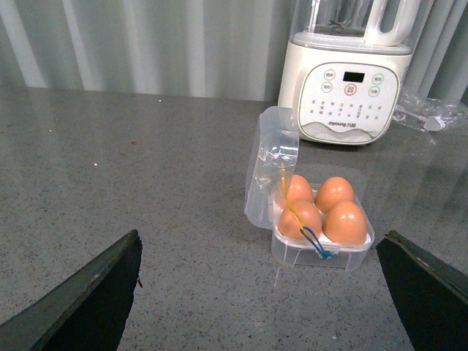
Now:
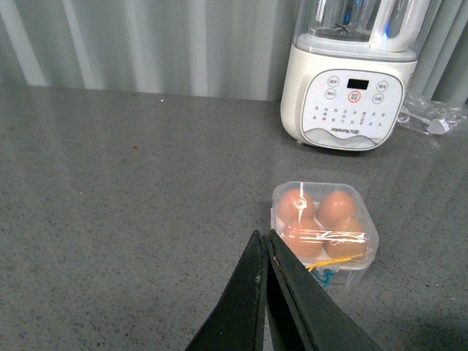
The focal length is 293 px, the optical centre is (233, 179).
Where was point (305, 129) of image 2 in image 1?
[302, 123]
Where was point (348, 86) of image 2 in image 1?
[344, 79]
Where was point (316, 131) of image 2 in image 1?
[313, 126]
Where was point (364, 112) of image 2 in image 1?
[360, 106]
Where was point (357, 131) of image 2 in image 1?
[354, 125]
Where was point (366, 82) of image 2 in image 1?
[362, 75]
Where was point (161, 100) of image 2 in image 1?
[160, 100]
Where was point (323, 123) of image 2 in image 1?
[320, 117]
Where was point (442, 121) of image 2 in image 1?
[438, 117]
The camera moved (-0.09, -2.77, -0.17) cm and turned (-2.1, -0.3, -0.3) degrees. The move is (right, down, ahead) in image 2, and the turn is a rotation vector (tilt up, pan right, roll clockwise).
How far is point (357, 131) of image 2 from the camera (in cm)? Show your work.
In image 1: (354, 125)
Lens distortion: small
With the camera's turn undone = (354, 125) rotated by (2.1, 0.3, 0.3) degrees = (357, 114)
Parallax in y = 114 - 131 = -17 px
Pixels from centre = 114 - 179 = -65 px
Depth = (focal length * move down - pixels from centre * move ahead) / parallax = (293 * (-2.77) - (-65) * (-0.17)) / (-17) = (-811.61 - 11.05) / (-17) = -822.66 / (-17) = 48.4 cm
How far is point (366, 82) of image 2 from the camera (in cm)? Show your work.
In image 1: (362, 75)
Lens distortion: small
With the camera's turn undone = (362, 75) rotated by (2.1, 0.3, 0.3) degrees = (366, 63)
Parallax in y = 63 - 82 = -19 px
Pixels from centre = 63 - 179 = -116 px
Depth = (focal length * move down - pixels from centre * move ahead) / parallax = (293 * (-2.77) - (-116) * (-0.17)) / (-19) = (-811.61 - 19.72) / (-19) = -831.33 / (-19) = 43.8 cm
